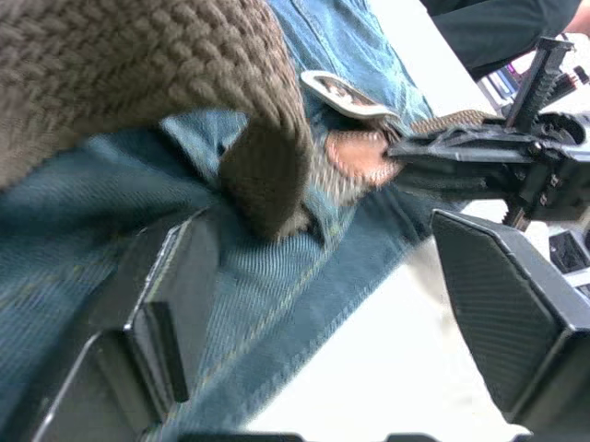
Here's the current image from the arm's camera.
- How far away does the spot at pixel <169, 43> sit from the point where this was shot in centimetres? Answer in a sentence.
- I'd estimate 7.1 cm.
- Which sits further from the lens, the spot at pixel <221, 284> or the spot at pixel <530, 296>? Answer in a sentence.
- It would be the spot at pixel <221, 284>.
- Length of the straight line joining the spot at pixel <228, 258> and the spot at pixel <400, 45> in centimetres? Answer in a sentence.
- That's roughly 43.2 cm.
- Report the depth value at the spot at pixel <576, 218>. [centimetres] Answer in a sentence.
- Its depth is about 19.2 cm.
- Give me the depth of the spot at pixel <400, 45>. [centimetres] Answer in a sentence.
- It's about 44.9 cm away.
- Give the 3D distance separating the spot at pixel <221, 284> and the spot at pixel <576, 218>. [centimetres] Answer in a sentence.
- I get 19.2 cm.
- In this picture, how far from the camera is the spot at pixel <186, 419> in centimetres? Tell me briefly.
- About 8.2 cm from the camera.
